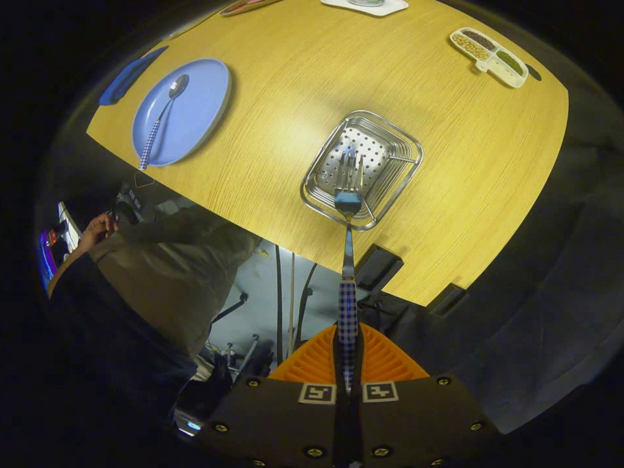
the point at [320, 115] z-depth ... 22.7 centimetres
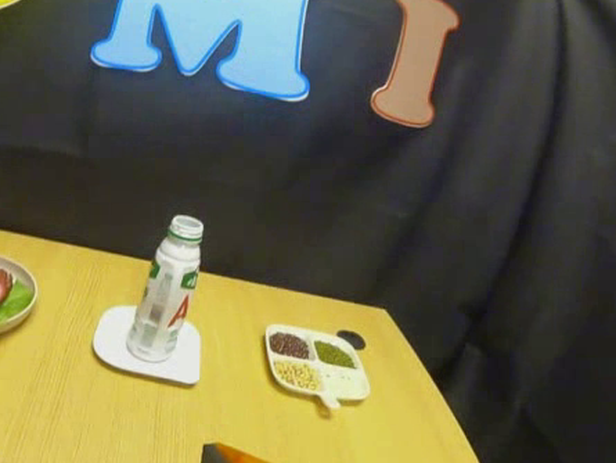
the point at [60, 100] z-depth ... 62.5 centimetres
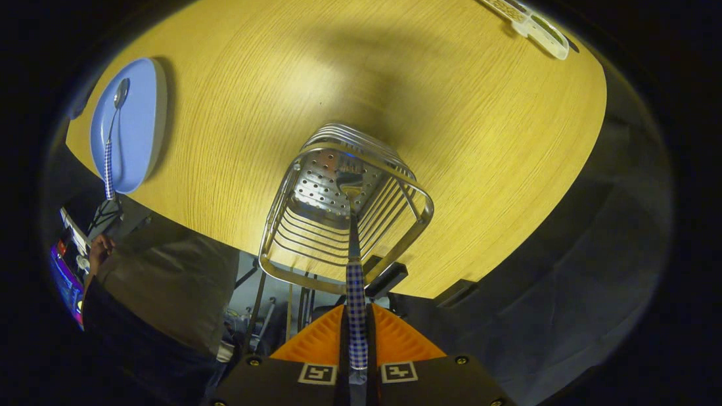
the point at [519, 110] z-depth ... 16.5 centimetres
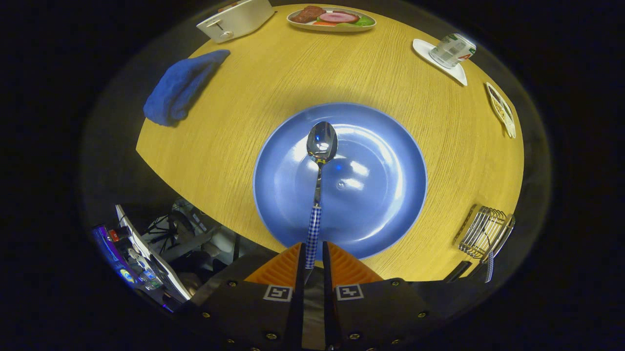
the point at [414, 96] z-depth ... 17.0 centimetres
